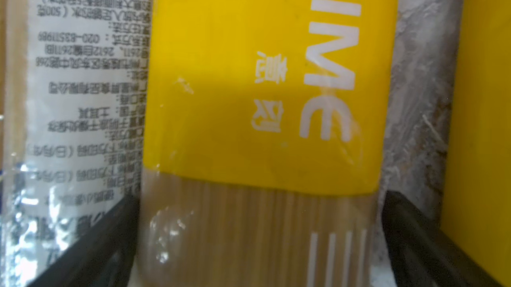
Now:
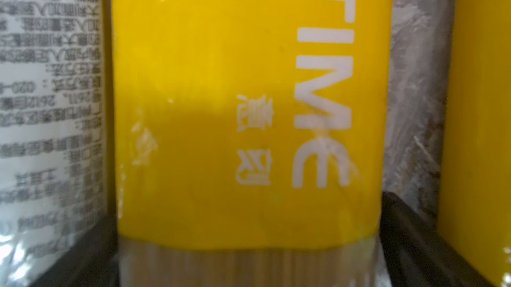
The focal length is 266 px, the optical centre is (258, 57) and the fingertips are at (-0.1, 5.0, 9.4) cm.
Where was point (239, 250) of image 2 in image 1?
[248, 186]
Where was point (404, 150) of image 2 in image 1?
[413, 127]
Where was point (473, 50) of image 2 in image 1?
[477, 31]
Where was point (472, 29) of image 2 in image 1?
[476, 12]
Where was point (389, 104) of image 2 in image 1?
[398, 81]
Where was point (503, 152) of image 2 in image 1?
[503, 126]
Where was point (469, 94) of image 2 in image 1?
[473, 73]
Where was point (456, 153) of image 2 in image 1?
[461, 131]
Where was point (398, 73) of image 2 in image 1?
[408, 54]
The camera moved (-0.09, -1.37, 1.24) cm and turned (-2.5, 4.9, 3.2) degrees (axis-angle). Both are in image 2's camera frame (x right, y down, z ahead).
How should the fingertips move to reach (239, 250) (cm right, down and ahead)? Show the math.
In image 1: (248, 186)
Lens distortion: small
Corrected for the turn = (248, 186) rotated by (2.5, -4.9, -3.2) degrees = (232, 174)
Shift in y = 174 - 250 = -76 px
Pixels from centre = 174 - 57 = 117 px
Depth = (focal length × move down - pixels from centre × move ahead) / shift = (266 × (-1.37) - 117 × 1.24) / (-76) = (-364.42 - 145.08) / (-76) = -509.5 / (-76) = 6.7 cm
Right of the camera ≈ -0.5 cm
Down from the camera ≈ 4.6 cm
Offset = (right, down, depth) - fingertips = (-0.5, 4.6, 6.7) - (-0.1, 5.0, 9.4) = (-0.4, -0.4, -2.7) cm
Is that point where the fingertips would close? maybe
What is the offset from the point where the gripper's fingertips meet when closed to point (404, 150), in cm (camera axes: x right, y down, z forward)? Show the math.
In image 1: (413, 127)
Lens distortion: small
Corrected for the turn = (413, 127) rotated by (2.5, -4.9, -3.2) degrees = (386, 104)
Shift in y = 104 - 150 = -46 px
Pixels from centre = 104 - 57 = 47 px
Depth = (focal length × move down - pixels from centre × move ahead) / shift = (266 × (-1.37) - 47 × 1.24) / (-46) = (-364.42 - 58.28) / (-46) = -422.7 / (-46) = 9.2 cm
Right of the camera ≈ 5.1 cm
Down from the camera ≈ 3.0 cm
Offset = (right, down, depth) - fingertips = (5.1, 3.0, 9.2) - (-0.1, 5.0, 9.4) = (5.2, -2.0, -0.2) cm
Is that point where the fingertips would close? no
